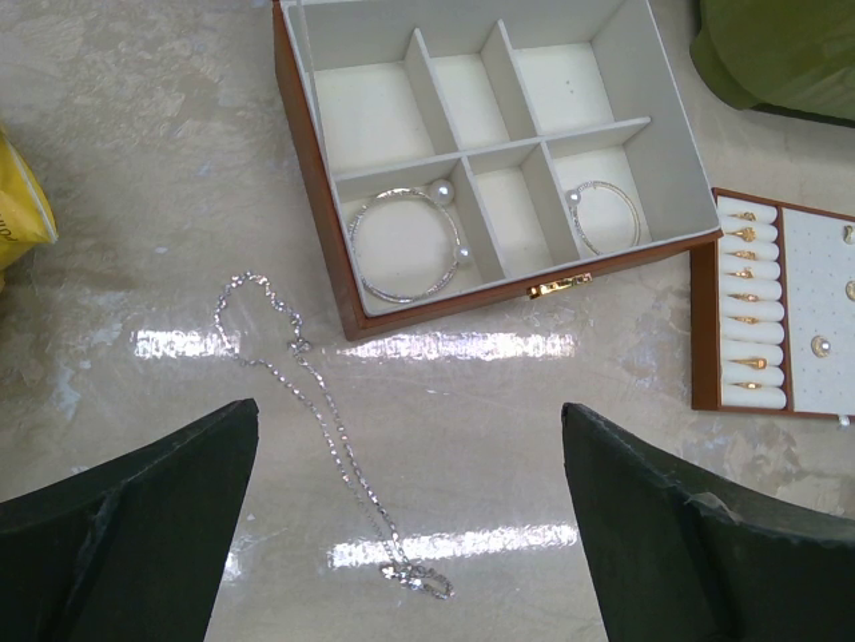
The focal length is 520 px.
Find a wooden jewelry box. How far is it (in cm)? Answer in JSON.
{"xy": [772, 286], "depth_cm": 36.4}
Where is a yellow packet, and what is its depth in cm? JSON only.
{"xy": [28, 224], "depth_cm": 20.6}
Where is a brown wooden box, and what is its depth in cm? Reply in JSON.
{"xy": [643, 127], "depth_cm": 34.2}
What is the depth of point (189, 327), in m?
0.283
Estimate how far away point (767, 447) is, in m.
0.372
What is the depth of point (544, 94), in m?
0.357
